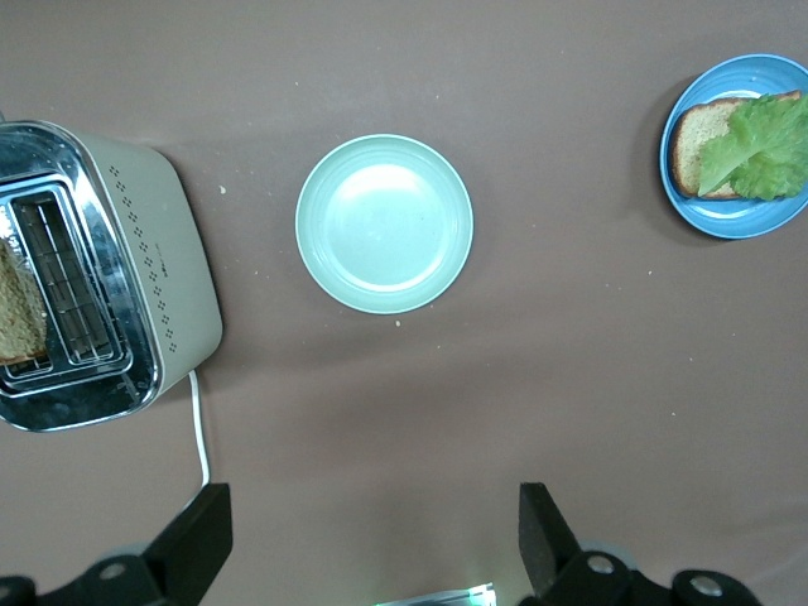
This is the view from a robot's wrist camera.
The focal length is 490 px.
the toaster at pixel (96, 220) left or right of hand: left
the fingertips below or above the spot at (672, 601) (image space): above
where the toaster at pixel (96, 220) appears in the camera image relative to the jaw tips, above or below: above
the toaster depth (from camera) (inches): 15.1
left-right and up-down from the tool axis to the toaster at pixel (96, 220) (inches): 9.3 to the left, 4.4 up
